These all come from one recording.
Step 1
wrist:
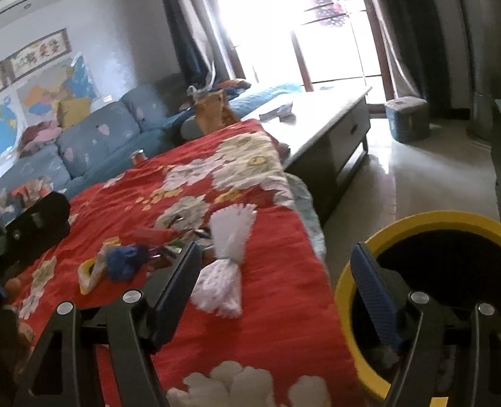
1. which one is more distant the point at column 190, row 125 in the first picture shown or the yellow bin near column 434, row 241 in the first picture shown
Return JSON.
{"result": "point at column 190, row 125 in the first picture shown"}
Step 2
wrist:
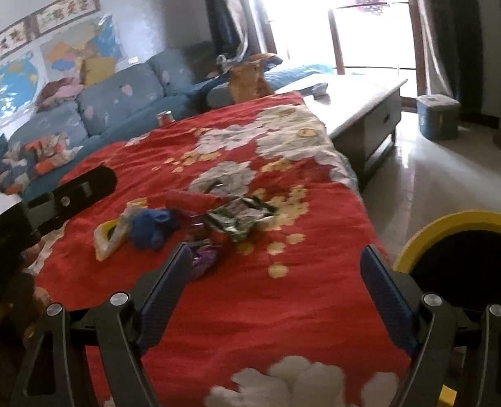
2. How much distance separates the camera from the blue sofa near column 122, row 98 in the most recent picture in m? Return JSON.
{"result_m": 2.24}
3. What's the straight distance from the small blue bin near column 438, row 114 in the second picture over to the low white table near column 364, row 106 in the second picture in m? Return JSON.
{"result_m": 0.74}
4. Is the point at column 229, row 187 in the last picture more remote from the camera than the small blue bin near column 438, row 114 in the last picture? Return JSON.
{"result": false}
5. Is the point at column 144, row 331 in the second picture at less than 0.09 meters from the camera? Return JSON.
{"result": true}
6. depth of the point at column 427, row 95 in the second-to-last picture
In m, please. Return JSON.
{"result_m": 1.34}
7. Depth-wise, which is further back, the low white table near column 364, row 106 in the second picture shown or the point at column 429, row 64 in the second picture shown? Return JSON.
{"result": "point at column 429, row 64 in the second picture shown"}
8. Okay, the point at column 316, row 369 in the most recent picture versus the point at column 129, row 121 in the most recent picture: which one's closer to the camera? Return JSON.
{"result": "point at column 316, row 369 in the most recent picture"}
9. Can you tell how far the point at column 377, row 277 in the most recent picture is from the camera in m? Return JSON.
{"result_m": 0.09}
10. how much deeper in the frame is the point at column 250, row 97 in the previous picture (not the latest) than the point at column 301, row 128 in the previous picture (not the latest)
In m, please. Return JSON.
{"result_m": 0.78}
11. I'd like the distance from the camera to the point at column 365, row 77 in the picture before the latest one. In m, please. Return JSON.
{"result_m": 1.89}
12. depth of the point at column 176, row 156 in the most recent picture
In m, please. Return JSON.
{"result_m": 0.51}
